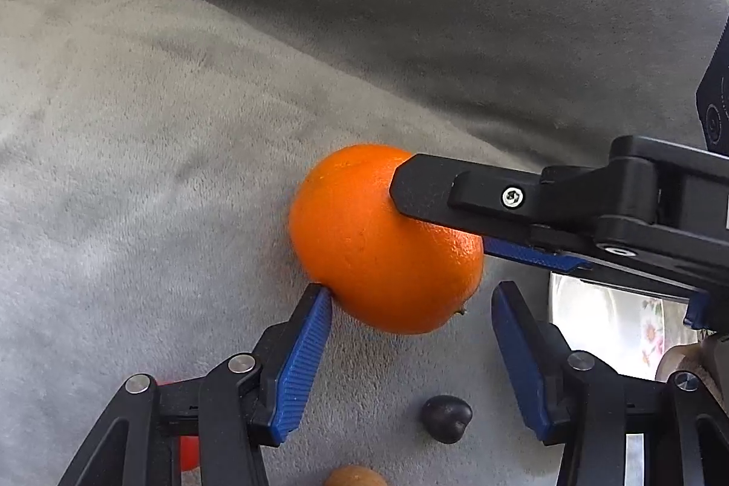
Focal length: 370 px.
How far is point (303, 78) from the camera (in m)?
0.194
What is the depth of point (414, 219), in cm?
13.4
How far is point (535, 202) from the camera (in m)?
0.106
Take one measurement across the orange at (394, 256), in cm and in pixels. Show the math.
Actual span ≈ 8.3 cm
Opposite edges: (317, 164), (447, 319)
Span in the image = √((447 - 317)² + (319 - 164)²) = 202 px
